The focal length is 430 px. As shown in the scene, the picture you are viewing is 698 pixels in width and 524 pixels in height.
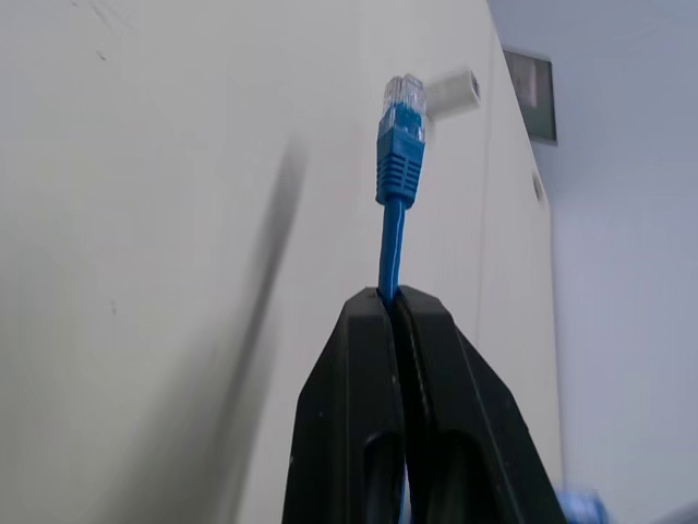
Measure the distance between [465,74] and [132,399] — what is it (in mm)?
240

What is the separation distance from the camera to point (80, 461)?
0.084 m

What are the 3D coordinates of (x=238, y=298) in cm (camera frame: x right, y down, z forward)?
(-3.1, 1.1, 12.4)

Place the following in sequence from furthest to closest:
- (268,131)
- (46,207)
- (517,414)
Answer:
1. (268,131)
2. (46,207)
3. (517,414)

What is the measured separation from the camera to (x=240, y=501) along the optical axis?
11.3cm

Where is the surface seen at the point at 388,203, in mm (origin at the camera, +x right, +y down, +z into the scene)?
(11, -14, 104)

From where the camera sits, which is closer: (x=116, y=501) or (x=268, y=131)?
(x=116, y=501)

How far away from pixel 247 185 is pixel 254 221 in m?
0.011

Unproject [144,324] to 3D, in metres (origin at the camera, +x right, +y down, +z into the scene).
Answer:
(-0.047, 0.015, 0.099)

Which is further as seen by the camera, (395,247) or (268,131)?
(268,131)

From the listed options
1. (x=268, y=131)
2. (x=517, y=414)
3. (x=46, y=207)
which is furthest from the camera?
(x=268, y=131)

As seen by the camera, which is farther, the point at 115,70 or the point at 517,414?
the point at 115,70

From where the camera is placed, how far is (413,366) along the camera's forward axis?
69 mm

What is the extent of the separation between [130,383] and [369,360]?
0.196ft

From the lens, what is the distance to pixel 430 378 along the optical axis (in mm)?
65

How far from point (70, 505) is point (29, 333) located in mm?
34

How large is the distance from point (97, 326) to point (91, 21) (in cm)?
7.0

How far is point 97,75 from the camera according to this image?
9.7 cm

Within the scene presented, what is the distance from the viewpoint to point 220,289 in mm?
119

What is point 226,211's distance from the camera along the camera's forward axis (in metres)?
0.125

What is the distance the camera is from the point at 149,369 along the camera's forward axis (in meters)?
0.098

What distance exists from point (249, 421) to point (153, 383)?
1.28 inches

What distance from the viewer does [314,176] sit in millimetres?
164
